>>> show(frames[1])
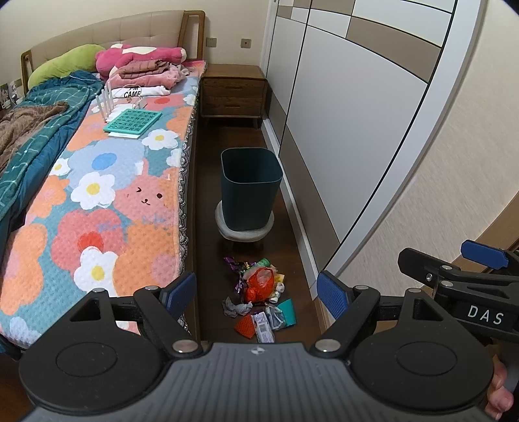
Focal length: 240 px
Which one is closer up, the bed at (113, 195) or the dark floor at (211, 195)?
bed

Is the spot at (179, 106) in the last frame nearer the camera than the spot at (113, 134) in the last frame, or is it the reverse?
spot at (113, 134) in the last frame

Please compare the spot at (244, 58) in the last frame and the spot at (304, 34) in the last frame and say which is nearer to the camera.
spot at (304, 34) in the last frame

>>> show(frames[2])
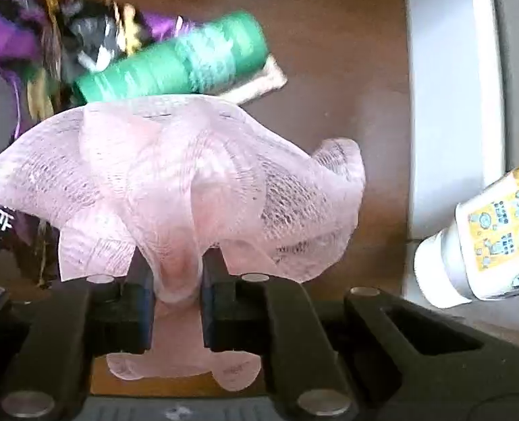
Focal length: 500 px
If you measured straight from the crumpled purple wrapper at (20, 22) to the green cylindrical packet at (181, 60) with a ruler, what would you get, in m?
0.12

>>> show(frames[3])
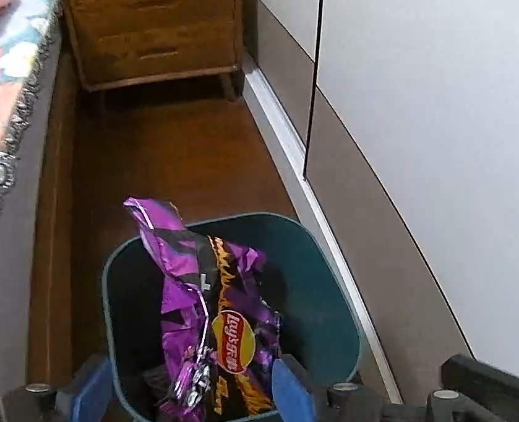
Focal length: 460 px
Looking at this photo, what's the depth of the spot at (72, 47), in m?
1.15

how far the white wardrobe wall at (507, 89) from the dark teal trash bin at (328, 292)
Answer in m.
0.27

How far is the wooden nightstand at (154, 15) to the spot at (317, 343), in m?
1.00

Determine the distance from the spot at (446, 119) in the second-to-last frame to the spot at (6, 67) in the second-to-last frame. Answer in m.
0.33

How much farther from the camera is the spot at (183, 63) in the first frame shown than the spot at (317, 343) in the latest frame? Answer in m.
1.00

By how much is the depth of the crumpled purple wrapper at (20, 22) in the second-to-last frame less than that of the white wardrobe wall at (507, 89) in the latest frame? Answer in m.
0.14

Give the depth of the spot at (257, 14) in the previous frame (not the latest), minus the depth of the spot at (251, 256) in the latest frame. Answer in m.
-0.09

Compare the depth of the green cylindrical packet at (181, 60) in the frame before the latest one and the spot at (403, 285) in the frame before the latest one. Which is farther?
spot at (403, 285) in the frame before the latest one

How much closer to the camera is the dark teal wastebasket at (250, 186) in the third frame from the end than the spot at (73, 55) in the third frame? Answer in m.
0.34

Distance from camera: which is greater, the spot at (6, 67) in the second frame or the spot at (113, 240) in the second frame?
spot at (6, 67) in the second frame

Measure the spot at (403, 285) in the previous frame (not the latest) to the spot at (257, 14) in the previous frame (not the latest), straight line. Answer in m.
0.28

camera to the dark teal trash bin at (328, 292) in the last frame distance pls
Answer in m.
0.46

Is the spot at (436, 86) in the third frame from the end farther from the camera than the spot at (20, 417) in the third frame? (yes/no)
Yes.

